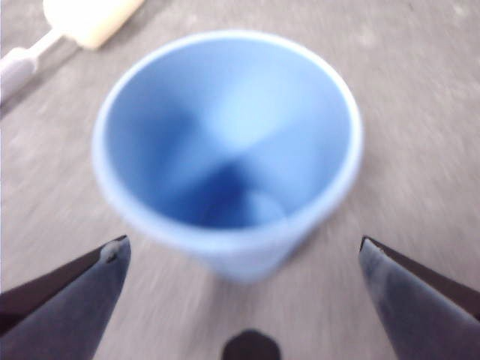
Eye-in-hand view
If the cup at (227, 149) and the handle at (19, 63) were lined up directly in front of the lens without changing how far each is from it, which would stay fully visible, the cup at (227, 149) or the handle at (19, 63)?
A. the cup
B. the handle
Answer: A
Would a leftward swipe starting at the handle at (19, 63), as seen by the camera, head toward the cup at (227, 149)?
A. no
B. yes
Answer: A
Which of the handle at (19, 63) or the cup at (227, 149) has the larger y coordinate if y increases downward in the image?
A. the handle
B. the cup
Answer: B
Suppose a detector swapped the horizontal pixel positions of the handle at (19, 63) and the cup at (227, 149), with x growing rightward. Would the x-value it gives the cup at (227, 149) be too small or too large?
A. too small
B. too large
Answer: A
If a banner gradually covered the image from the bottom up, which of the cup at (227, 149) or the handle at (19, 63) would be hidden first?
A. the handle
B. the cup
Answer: B
